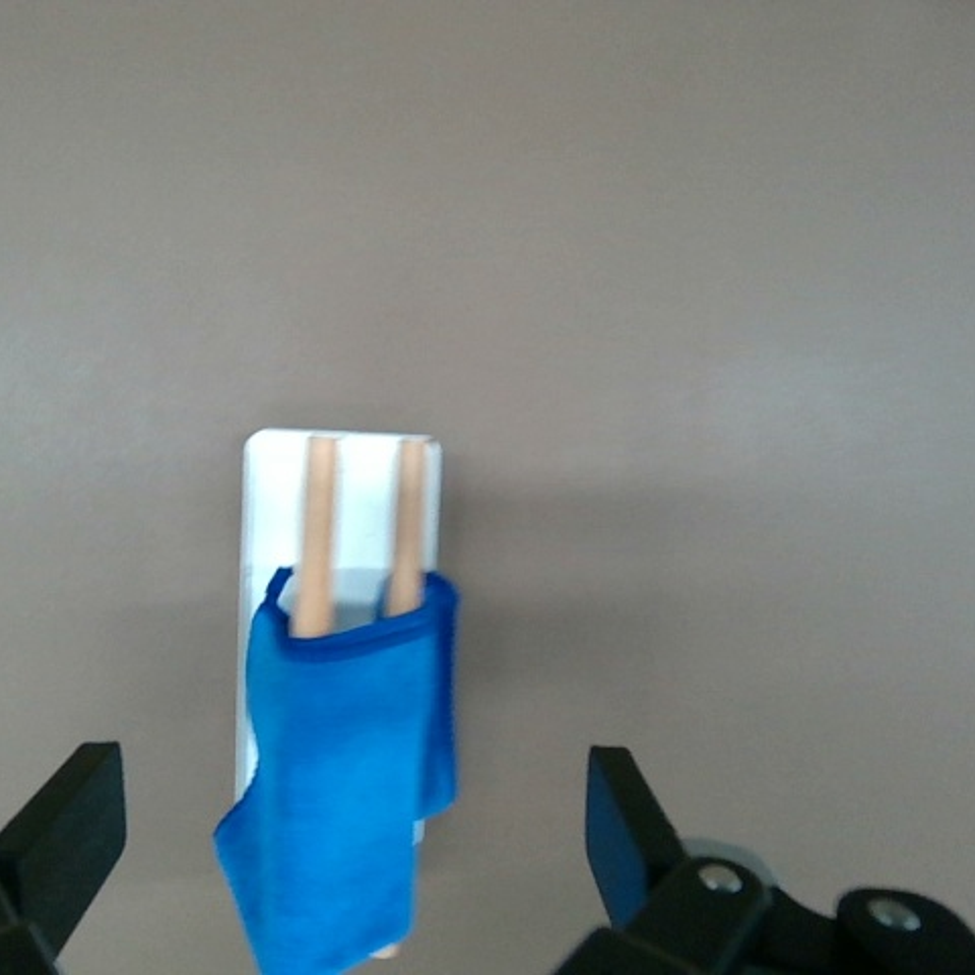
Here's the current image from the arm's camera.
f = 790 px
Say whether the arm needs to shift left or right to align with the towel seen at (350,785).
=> left
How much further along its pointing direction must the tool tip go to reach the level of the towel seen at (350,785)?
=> 15.9 cm
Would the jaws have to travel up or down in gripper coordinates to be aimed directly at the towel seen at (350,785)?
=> down
